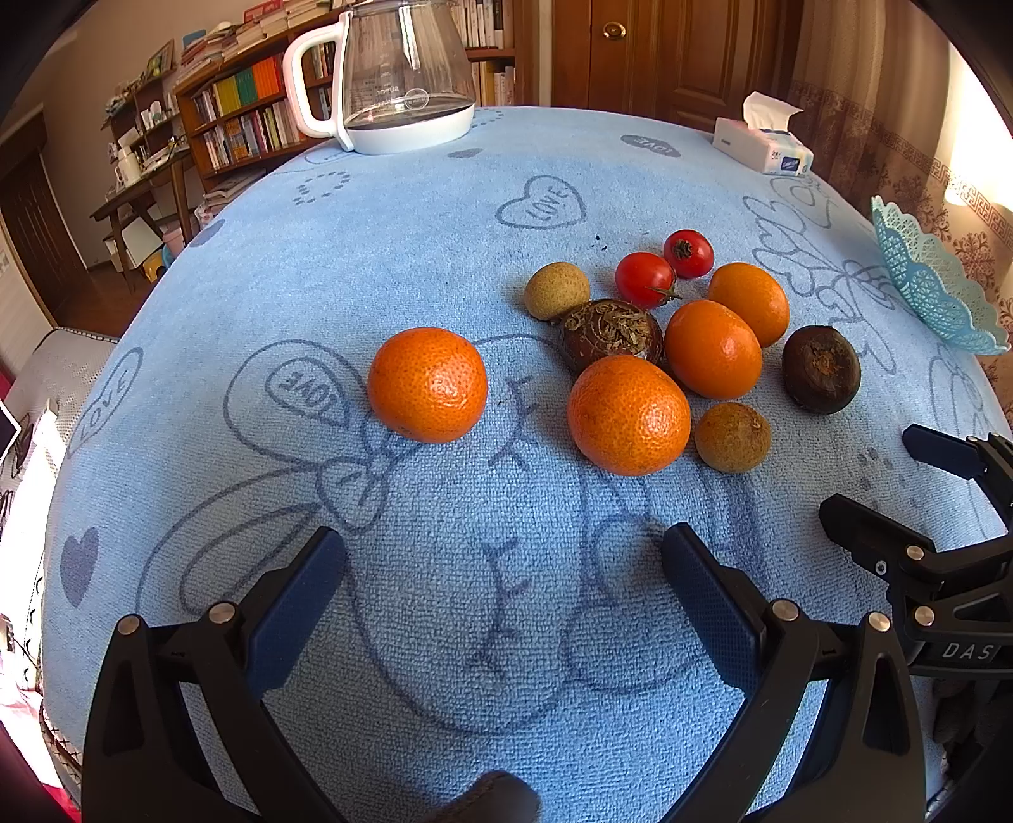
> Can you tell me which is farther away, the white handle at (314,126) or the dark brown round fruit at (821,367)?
The white handle
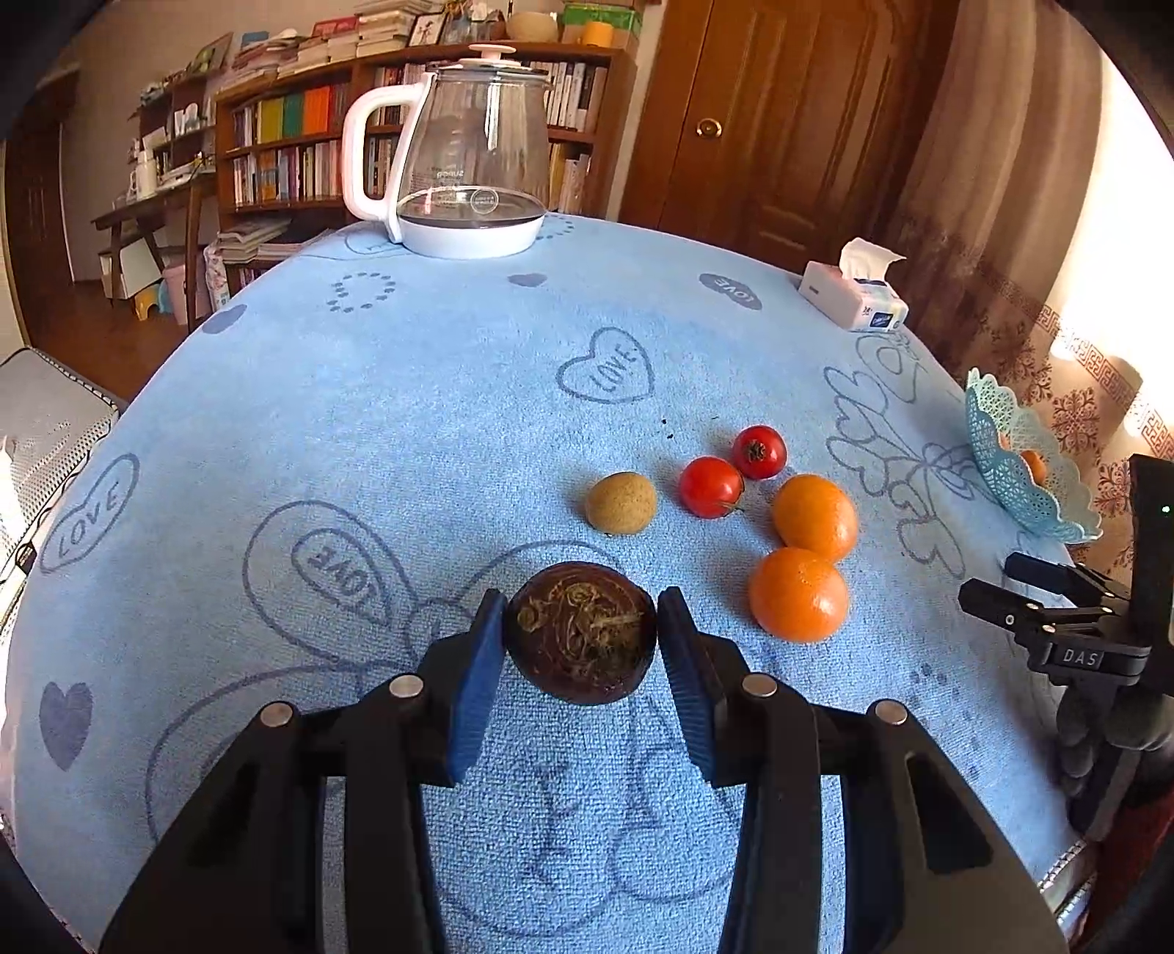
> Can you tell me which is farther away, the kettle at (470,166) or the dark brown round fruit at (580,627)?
The kettle
